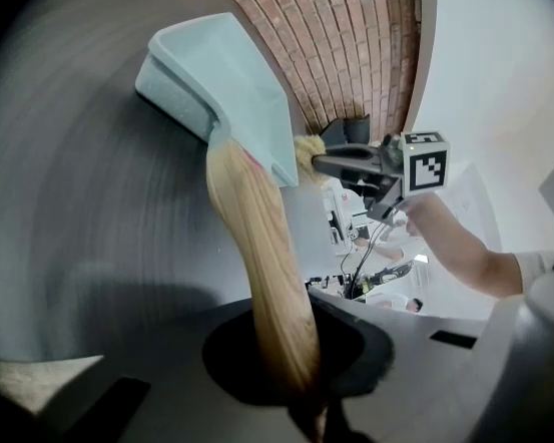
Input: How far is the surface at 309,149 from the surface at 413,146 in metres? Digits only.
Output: 0.139
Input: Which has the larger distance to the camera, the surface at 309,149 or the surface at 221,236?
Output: surface at 309,149
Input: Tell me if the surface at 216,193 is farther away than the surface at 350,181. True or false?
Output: False
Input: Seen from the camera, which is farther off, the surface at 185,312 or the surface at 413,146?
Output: surface at 413,146
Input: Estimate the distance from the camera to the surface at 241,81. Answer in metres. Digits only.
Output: 0.154
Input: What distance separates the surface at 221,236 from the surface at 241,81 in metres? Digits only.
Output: 0.200
